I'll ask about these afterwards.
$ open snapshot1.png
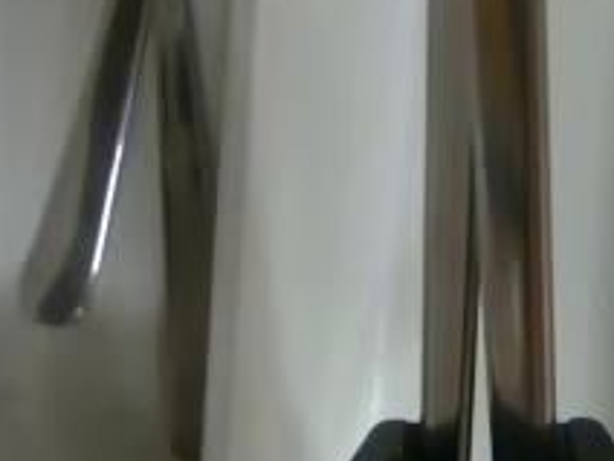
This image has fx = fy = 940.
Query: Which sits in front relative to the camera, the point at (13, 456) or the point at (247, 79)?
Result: point at (247, 79)
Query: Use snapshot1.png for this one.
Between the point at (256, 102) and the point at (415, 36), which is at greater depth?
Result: point at (415, 36)
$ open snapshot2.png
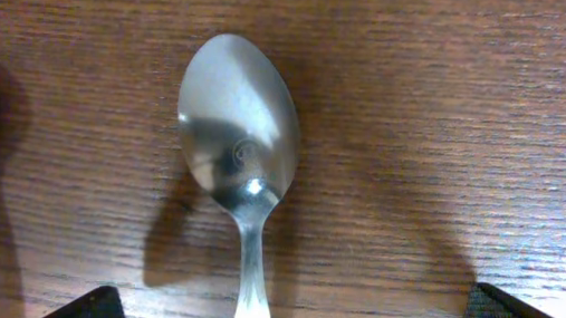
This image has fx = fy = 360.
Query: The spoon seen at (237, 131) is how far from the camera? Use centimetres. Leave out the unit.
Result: 8
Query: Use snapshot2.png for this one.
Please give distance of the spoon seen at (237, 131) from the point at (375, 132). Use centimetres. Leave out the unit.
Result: 3
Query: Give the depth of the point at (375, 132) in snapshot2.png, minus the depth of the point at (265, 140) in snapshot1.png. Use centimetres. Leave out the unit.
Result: -8
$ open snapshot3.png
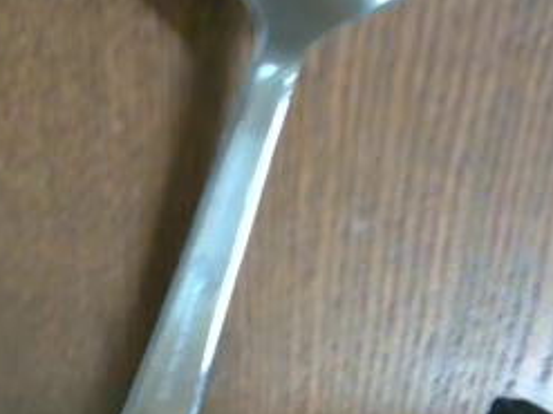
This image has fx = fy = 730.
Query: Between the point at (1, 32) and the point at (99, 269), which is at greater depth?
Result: point at (99, 269)
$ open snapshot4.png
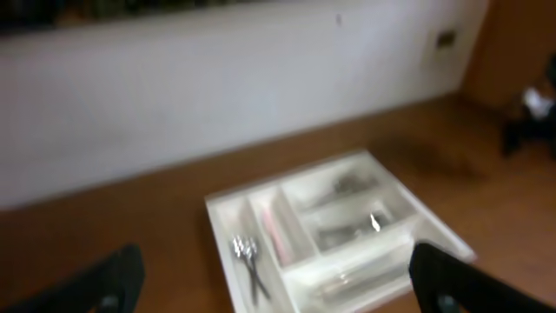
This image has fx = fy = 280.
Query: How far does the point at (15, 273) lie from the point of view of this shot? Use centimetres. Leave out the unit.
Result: 58
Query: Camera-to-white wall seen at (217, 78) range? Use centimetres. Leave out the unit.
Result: 74
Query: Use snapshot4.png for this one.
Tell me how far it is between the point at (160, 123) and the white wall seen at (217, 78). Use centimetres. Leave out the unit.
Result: 19
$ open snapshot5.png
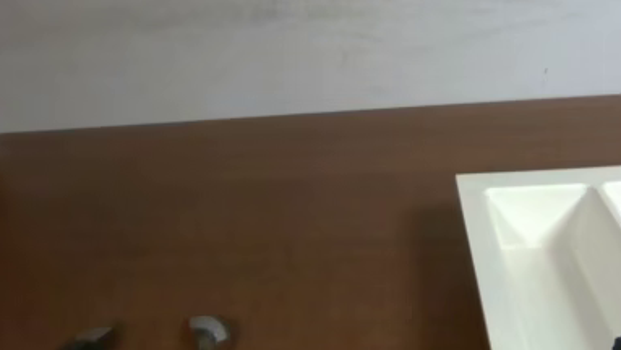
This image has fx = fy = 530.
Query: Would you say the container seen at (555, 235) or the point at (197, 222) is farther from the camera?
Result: point at (197, 222)
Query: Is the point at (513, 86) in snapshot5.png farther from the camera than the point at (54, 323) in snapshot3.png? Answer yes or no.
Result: Yes.
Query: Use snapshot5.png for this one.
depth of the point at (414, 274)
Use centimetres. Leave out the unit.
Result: 36
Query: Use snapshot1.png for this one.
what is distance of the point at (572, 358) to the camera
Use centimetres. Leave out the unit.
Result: 19
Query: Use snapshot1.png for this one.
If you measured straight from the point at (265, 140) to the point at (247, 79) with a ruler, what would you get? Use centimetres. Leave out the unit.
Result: 1
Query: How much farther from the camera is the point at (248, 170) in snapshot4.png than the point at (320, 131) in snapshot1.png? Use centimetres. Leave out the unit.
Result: 62
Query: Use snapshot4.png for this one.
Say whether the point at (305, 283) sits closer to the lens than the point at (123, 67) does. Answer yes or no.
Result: Yes.
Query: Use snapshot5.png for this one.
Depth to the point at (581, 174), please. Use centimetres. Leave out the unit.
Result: 35
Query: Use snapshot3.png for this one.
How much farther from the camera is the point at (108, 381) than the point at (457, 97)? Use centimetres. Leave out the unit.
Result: 2
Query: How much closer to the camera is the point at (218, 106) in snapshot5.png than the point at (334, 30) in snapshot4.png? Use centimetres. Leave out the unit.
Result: 15
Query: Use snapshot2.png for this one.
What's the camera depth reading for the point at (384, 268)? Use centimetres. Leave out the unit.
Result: 10
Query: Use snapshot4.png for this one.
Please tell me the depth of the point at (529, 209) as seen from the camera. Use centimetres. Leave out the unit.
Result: 64
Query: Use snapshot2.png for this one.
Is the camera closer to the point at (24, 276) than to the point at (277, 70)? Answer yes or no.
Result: No.
